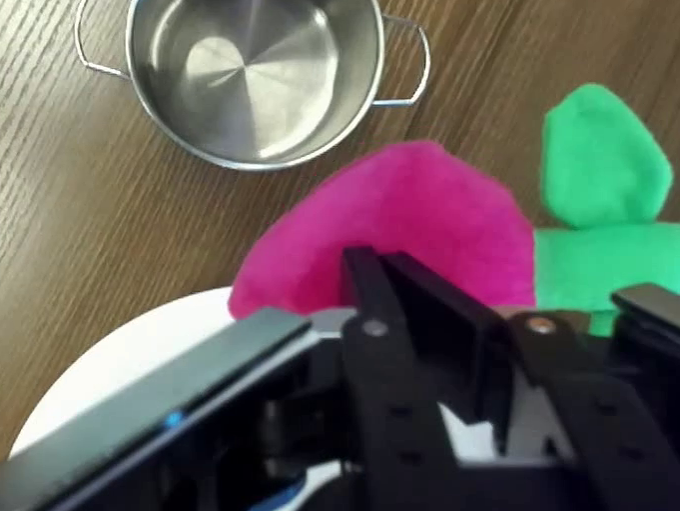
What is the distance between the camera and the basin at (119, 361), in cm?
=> About 27.8 centimetres.
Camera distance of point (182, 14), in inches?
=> About 11.8 inches.
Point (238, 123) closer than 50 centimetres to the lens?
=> yes
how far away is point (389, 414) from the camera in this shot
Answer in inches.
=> 3.7 inches or so.
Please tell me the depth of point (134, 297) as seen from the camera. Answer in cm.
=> 32.7 centimetres from the camera.
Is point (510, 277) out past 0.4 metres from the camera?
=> no
